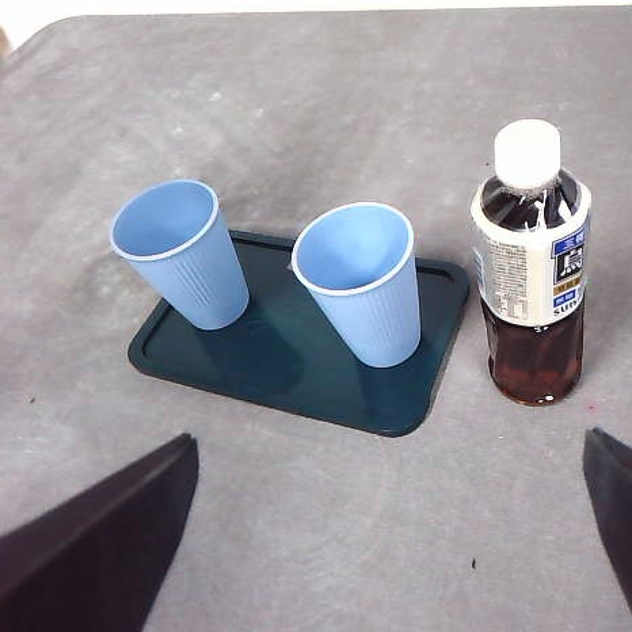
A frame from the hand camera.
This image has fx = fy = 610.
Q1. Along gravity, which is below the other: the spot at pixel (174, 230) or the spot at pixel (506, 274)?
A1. The spot at pixel (174, 230)

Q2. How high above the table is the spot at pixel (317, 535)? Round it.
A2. 0 inches

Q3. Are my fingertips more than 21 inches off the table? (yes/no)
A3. No

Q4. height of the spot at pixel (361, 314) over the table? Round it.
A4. 3 inches

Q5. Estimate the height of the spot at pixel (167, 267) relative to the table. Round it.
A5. 4 inches

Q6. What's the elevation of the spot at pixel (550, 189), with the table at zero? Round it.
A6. 7 inches

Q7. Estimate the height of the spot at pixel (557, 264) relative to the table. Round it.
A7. 6 inches

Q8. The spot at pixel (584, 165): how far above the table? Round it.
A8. 0 inches

